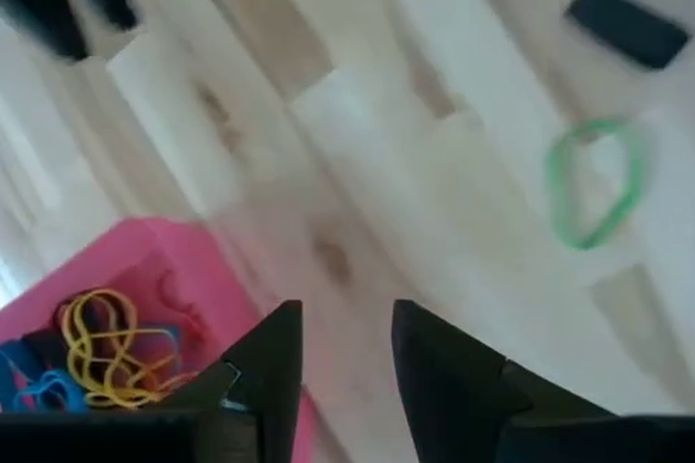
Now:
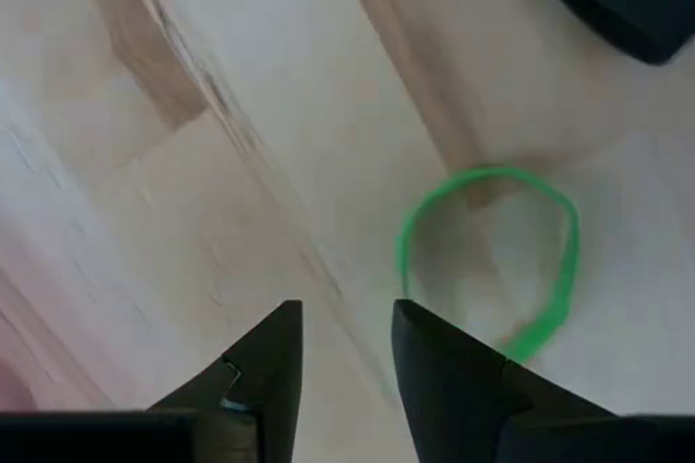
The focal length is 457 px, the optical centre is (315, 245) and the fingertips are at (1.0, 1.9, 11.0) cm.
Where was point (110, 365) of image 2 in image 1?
[401, 247]
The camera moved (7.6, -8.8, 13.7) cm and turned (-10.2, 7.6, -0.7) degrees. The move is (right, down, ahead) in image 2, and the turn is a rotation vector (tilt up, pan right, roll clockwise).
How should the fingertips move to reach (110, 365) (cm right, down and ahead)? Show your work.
Same point in image 1: (401, 247)
Lens distortion: small
With the camera's turn undone = (401, 247) rotated by (10.2, -7.6, 0.7) degrees = (341, 166)
Shift in x = 341 - 110 = 231 px
Pixels from centre = 341 - 315 = 26 px
Depth = (focal length * move right - pixels from centre * move ahead) / shift = (457 * 7.6 - 26 * 13.7) / 231 = (3473.2 - 356.2) / 231 = 3117 / 231 = 13.5 cm
Right of the camera = (x - centre x) * depth / focal length = (110 - 315) * 13.5 / 457 = -6.1 cm
Down from the camera = (y - centre y) * depth / focal length = (365 - 245) * 13.5 / 457 = 3.5 cm
Offset = (right, down, depth) - fingertips = (-6.1, 3.5, 13.5) - (1.0, 1.9, 11.0) = (-7.1, 1.6, 2.5) cm
Between the fingers? no
